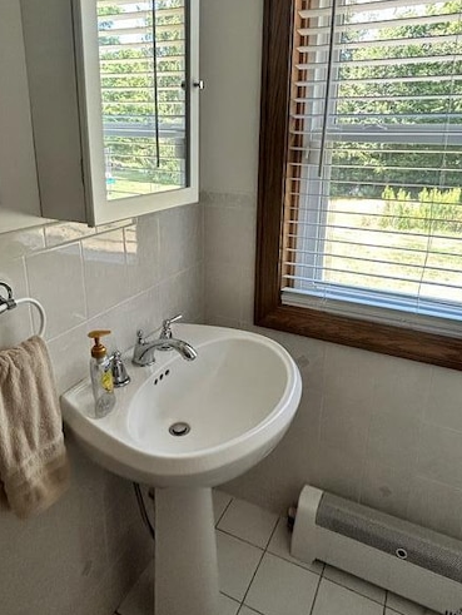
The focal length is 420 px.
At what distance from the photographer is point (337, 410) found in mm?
1511

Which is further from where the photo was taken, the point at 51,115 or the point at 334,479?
the point at 334,479

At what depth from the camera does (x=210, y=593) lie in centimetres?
133

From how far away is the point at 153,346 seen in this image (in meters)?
1.18

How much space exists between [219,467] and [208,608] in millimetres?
714

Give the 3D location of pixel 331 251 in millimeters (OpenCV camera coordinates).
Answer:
(329, -197, 1368)

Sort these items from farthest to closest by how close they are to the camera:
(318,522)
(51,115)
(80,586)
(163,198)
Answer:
(318,522) → (80,586) → (163,198) → (51,115)

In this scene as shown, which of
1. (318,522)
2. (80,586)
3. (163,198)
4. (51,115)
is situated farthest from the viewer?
(318,522)

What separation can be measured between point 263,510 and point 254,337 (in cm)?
87

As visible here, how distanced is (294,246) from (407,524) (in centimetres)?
100

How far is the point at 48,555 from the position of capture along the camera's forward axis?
110 cm

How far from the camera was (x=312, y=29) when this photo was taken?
1129 mm

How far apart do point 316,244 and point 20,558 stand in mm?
1165

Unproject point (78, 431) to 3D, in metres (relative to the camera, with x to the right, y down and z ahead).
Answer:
(-0.35, 0.27, 0.98)

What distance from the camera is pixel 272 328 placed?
4.92 feet

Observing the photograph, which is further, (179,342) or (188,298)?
(188,298)

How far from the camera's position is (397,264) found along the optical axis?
1280 mm

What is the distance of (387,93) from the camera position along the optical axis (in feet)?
3.71

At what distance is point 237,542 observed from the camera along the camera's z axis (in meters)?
1.68

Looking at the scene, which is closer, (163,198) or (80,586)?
(163,198)

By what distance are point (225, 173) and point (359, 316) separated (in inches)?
25.6

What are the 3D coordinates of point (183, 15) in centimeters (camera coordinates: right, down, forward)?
(-12, -74, 96)

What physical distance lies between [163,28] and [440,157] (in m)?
0.81
